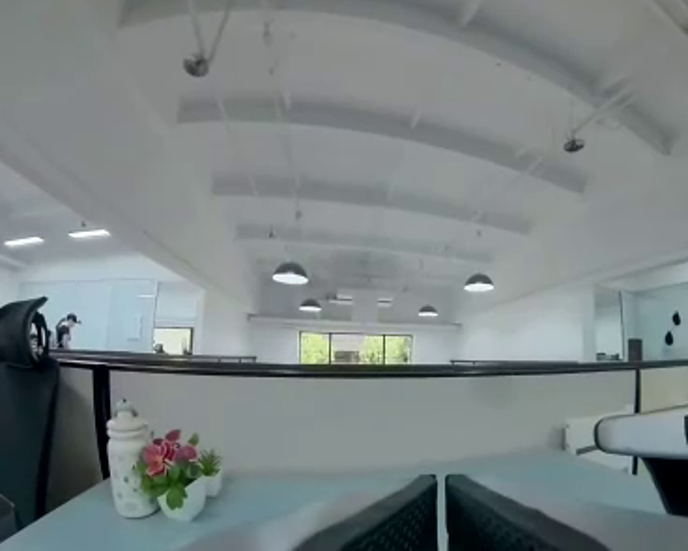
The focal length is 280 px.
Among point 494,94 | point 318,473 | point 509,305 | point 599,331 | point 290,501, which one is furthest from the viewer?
point 509,305

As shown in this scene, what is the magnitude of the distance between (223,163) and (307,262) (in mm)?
2841

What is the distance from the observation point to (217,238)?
5323mm

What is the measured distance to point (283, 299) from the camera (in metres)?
6.647

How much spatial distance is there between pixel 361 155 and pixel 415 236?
2318mm

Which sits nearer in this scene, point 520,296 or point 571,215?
point 571,215

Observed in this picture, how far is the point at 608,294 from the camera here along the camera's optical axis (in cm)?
379.7

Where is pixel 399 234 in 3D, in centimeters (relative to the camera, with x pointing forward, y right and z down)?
(586.1, 110.9, -87.4)

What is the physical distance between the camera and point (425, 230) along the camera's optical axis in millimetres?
5575

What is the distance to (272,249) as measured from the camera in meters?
6.587

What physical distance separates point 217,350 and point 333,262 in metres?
3.037

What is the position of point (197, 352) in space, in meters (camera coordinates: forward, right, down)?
(5.044, -2.719, 1.271)

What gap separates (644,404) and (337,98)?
153.91 inches

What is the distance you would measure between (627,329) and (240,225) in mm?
7908

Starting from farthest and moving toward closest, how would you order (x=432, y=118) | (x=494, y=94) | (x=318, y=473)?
(x=432, y=118) → (x=494, y=94) → (x=318, y=473)

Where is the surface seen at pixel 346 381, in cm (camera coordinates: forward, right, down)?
(67.4, -0.1, 26.1)

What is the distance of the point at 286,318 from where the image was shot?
20.678ft

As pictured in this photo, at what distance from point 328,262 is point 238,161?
291.9 cm

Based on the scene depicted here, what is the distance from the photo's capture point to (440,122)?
3327 mm

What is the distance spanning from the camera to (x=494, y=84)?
2.566 meters

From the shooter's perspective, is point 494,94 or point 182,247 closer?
point 494,94

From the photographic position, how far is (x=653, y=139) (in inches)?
78.81

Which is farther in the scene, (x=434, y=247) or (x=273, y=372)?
(x=434, y=247)
